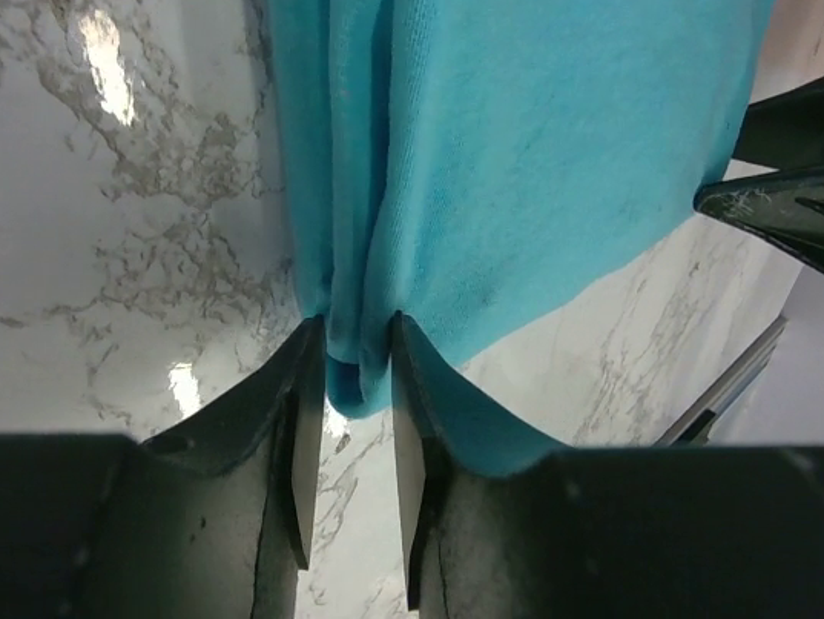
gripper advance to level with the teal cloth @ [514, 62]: 0.04 metres
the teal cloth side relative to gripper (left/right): right
